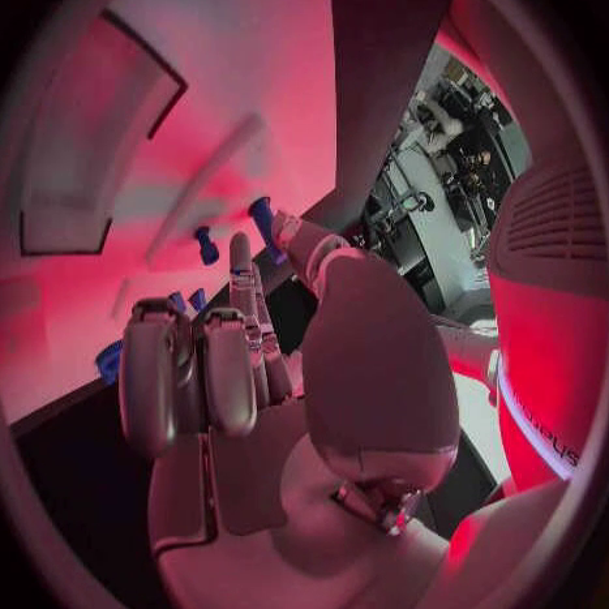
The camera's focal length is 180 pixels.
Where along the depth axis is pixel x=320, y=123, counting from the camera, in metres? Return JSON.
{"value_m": 0.101}
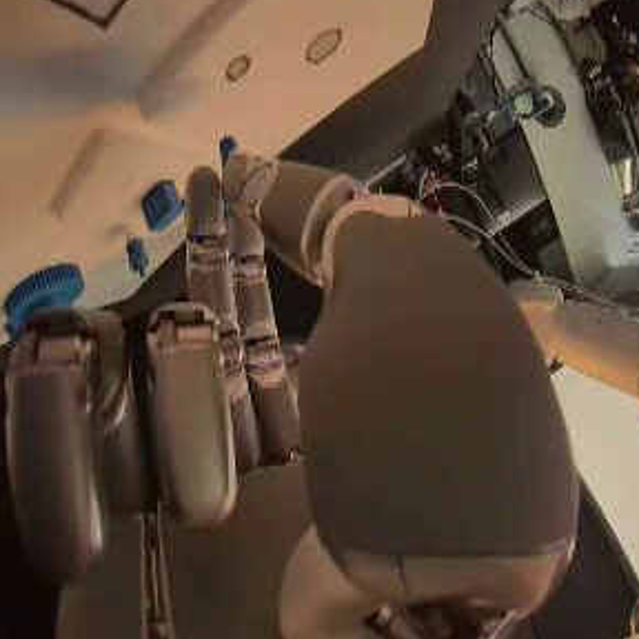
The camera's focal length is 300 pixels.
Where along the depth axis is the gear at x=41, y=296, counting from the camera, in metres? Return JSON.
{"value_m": 0.151}
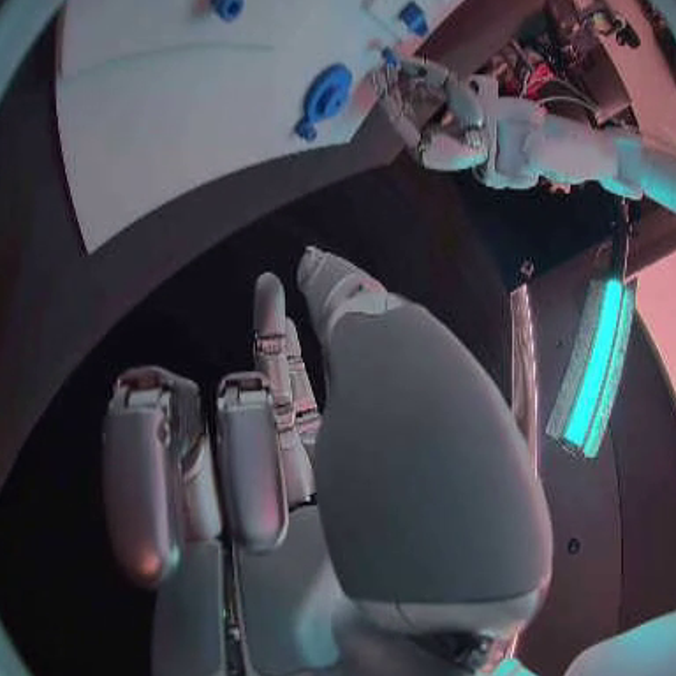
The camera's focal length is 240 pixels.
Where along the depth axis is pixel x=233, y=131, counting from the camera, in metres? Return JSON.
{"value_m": 0.171}
